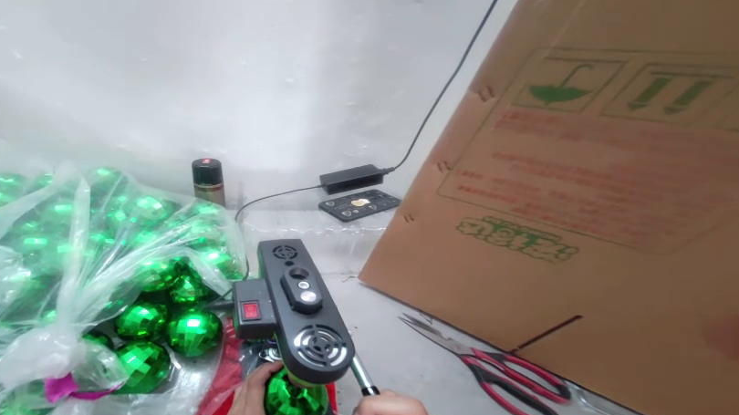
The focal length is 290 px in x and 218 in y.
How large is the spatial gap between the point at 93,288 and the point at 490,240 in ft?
1.566

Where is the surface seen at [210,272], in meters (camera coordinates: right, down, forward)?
(-0.196, 0.111, 0.317)

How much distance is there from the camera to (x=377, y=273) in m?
0.504

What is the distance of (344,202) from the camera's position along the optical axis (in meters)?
0.562

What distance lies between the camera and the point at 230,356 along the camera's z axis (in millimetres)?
324

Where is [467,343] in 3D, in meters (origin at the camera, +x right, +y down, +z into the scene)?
(0.139, 0.273, 0.494)

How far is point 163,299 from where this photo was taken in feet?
1.111

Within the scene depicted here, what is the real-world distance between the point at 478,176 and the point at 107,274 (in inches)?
17.48

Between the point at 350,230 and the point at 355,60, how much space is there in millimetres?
441

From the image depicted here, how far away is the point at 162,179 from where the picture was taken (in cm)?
58.8

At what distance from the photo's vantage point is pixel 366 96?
666mm

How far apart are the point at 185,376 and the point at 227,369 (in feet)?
0.194

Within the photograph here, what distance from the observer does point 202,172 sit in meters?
0.497

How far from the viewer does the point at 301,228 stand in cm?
47.6

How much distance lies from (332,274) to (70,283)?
0.422 meters

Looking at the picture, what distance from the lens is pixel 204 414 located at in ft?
0.853

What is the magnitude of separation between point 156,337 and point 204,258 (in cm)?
16.2

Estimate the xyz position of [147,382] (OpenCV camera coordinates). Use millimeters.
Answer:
(-236, 263, 240)
